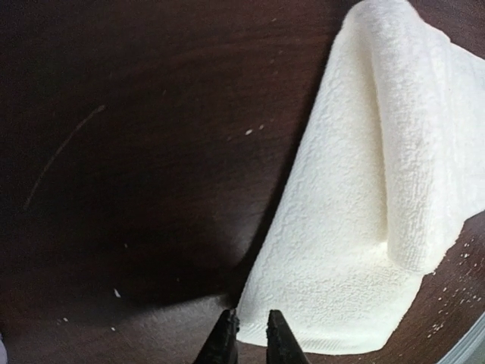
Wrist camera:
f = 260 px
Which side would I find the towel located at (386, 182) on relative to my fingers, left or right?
Looks like right.

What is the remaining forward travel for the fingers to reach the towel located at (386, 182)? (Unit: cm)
3.5 cm or so.

